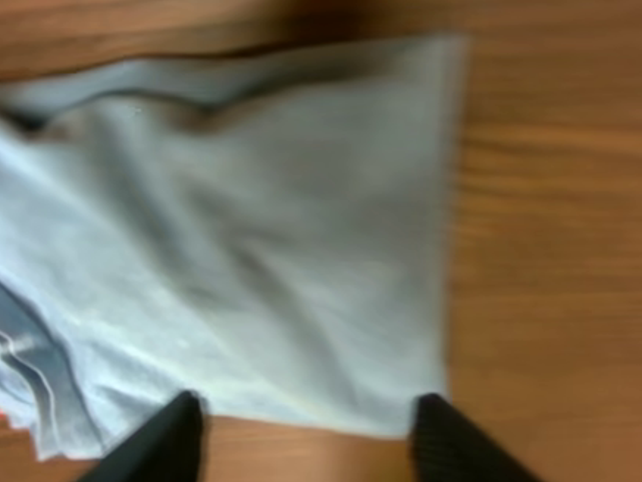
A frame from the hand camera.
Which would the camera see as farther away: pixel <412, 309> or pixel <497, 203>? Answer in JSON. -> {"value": "pixel <412, 309>"}
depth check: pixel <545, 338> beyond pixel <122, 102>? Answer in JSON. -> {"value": true}
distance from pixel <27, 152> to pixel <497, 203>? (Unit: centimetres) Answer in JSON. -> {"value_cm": 17.6}
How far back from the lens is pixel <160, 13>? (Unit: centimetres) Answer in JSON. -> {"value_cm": 14.4}
